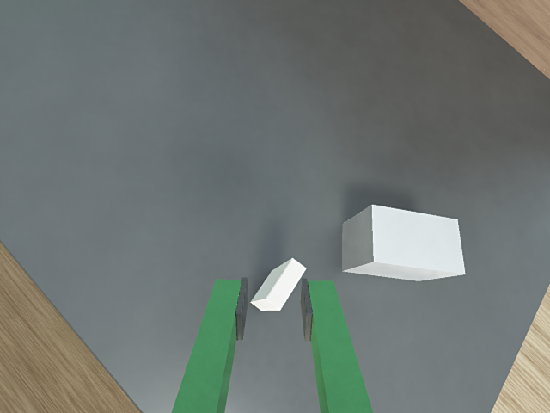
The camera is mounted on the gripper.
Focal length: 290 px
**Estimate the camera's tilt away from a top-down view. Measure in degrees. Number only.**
23

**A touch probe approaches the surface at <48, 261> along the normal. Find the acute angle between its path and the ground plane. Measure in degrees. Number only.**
90

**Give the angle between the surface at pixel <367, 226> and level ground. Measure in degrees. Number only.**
90

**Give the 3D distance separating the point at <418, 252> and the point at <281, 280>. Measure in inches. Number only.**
5

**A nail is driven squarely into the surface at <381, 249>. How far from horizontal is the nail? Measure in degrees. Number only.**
90

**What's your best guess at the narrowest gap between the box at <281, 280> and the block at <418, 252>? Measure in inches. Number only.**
3

